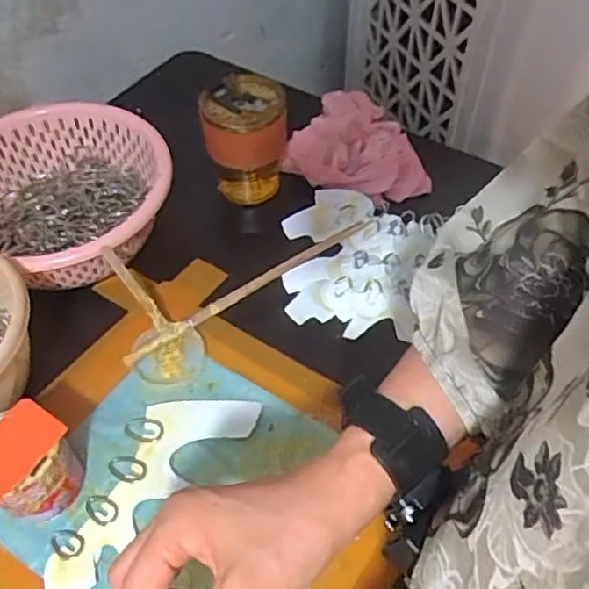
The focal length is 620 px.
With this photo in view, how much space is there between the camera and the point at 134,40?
2.531 feet

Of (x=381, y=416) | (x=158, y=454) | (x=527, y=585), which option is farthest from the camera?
(x=158, y=454)

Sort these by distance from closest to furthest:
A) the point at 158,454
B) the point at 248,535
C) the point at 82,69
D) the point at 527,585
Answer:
1. the point at 527,585
2. the point at 248,535
3. the point at 158,454
4. the point at 82,69

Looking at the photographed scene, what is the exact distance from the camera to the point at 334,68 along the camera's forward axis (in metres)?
1.152

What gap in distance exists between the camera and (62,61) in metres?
0.689

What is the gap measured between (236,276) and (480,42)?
450 mm

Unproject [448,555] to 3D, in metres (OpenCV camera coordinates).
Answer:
(0.067, 0.114, 0.266)

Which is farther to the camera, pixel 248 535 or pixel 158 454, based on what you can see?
pixel 158 454

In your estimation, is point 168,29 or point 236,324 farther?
point 168,29

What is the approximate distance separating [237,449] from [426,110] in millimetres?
632

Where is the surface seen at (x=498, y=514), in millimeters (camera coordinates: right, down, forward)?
(78, 85, 236)

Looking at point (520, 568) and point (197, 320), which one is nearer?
point (520, 568)

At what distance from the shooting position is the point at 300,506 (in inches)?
11.40

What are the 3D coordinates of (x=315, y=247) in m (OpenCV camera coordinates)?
(0.020, -0.046, 0.610)

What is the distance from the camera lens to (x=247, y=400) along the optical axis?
20.86 inches

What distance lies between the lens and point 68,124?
2.123ft

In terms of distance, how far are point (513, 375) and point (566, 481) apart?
121mm

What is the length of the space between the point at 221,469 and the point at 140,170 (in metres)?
0.329

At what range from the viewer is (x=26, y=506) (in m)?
0.430

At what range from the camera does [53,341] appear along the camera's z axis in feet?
1.812

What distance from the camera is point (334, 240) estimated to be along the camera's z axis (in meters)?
0.617

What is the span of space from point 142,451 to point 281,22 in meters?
0.766

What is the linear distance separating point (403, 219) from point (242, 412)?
265mm
